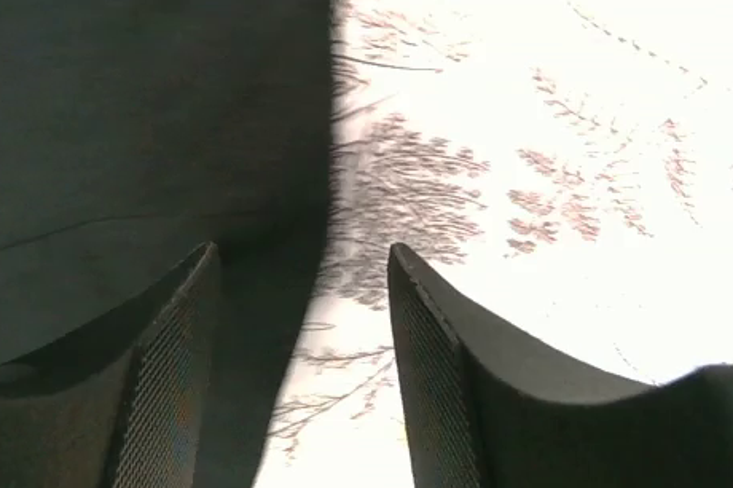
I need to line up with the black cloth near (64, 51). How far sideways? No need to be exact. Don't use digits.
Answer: Left: fifty-five millimetres.
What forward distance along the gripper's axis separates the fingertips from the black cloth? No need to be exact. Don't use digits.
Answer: Thirty-four millimetres.
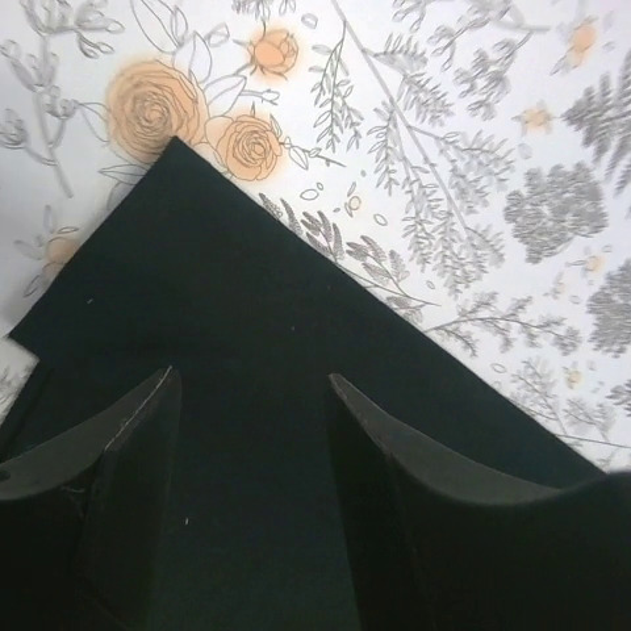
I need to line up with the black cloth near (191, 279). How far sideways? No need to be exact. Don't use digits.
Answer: Left: twenty-six millimetres.
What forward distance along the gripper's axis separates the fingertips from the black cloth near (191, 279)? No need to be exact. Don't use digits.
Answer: Seventy-five millimetres.
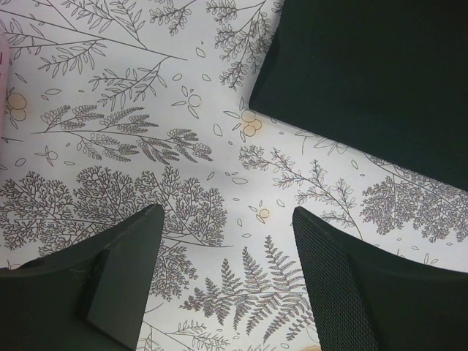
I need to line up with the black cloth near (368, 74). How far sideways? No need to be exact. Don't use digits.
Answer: Right: ninety-six millimetres.
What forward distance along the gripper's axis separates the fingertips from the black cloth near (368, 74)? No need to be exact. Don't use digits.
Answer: Ninety-six millimetres.
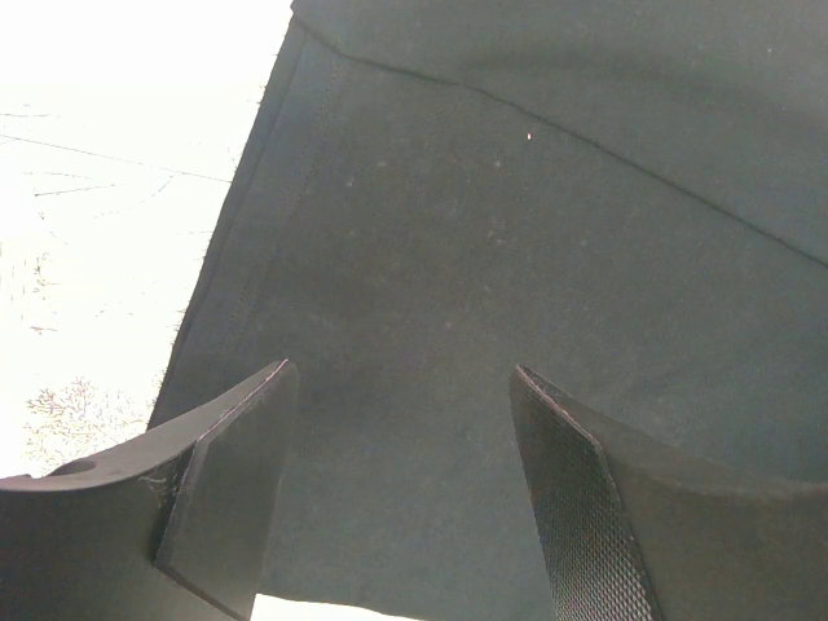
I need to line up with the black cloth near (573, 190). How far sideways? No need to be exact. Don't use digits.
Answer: Right: seventy-three millimetres.
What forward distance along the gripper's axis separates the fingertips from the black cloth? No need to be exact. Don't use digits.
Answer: Ninety-six millimetres.
